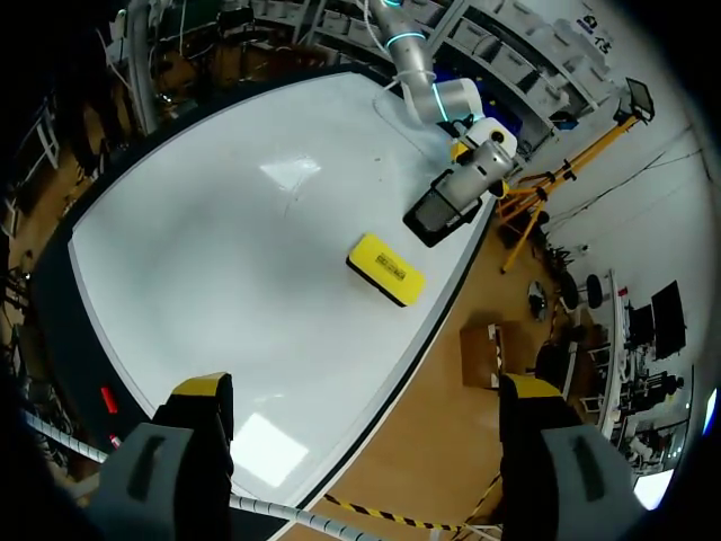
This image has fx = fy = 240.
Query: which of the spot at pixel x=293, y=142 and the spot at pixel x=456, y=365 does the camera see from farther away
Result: spot at pixel x=456, y=365
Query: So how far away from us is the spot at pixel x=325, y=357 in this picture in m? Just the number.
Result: 0.277
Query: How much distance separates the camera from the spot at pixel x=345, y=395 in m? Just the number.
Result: 0.269
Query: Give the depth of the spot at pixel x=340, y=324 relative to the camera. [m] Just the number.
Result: 0.299
